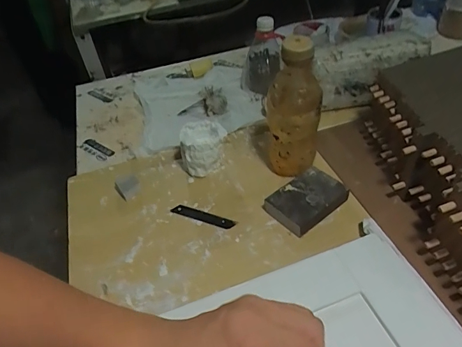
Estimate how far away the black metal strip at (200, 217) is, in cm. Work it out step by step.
Edges: (174, 207), (233, 226)
Actual size ≈ 9.0 cm
Apparent size = √((233 - 174)² + (226 - 207)²) = 62 px
Focal length ≈ 380 px
Distance from the camera = focal length × actual size / apparent size = 380 × 9.0 / 62 = 55.2 cm
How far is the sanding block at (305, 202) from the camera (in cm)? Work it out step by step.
Edges: (279, 222), (335, 178)
Actual size ≈ 9.9 cm
Apparent size = √((335 - 279)² + (222 - 178)²) = 71 px
Distance from the camera = focal length × actual size / apparent size = 380 × 9.9 / 71 = 53.0 cm
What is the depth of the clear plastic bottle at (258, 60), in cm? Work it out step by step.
Edges: (272, 18), (251, 91)
Actual size ≈ 15.4 cm
Apparent size = √((272 - 251)² + (91 - 18)²) = 76 px
Distance from the camera = focal length × actual size / apparent size = 380 × 15.4 / 76 = 77.0 cm
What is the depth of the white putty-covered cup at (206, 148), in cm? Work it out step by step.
Edges: (203, 119), (203, 177)
Actual size ≈ 9.0 cm
Apparent size = 177 - 119 = 58 px
Distance from the camera = focal length × actual size / apparent size = 380 × 9.0 / 58 = 59.0 cm
